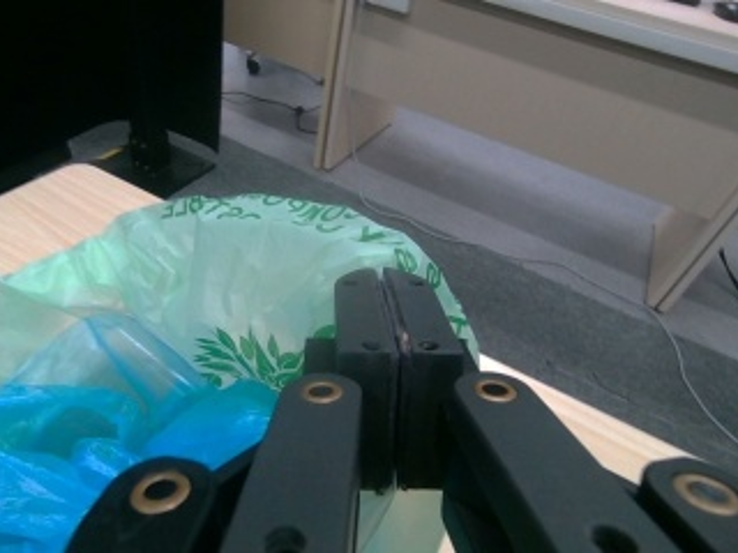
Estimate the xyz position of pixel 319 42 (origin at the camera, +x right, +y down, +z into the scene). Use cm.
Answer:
(-16.1, -74.8, 158.9)

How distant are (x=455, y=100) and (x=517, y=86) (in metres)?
0.185

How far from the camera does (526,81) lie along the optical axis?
1.421 meters

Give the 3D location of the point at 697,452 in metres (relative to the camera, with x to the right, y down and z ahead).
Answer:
(0.778, 0.420, 1.247)

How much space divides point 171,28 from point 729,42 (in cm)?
134.7

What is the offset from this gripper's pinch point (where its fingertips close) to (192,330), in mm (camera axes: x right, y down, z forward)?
(-59, 11, 49)

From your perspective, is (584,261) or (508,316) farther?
(584,261)

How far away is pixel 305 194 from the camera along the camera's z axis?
1683 mm

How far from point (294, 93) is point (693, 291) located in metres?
1.727

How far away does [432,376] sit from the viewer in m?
0.080

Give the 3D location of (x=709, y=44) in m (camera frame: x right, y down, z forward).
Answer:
(0.769, -0.528, 1.195)

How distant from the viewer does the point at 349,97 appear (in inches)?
68.18

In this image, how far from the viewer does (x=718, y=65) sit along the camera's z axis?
1203mm

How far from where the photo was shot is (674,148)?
53.75 inches

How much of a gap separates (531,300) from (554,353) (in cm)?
19.9

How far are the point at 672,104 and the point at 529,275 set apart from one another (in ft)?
1.922

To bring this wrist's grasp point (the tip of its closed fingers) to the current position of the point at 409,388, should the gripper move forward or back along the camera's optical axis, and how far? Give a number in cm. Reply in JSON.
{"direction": "back", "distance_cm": 3.3}

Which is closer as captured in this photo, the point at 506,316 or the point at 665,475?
the point at 665,475

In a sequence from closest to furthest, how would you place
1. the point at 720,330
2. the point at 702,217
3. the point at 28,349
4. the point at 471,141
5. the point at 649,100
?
the point at 28,349 → the point at 649,100 → the point at 702,217 → the point at 720,330 → the point at 471,141

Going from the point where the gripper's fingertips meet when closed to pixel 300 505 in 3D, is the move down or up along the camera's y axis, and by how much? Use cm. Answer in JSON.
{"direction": "down", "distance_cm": 1.6}

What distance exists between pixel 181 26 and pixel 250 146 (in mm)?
607

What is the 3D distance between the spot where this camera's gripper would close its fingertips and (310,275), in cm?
3.9

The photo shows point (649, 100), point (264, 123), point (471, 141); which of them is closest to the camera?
point (649, 100)

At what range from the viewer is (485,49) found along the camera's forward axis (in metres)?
1.412

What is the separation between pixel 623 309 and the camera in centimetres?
158.3

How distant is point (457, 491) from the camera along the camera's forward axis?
0.074 metres

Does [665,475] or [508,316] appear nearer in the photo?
[665,475]
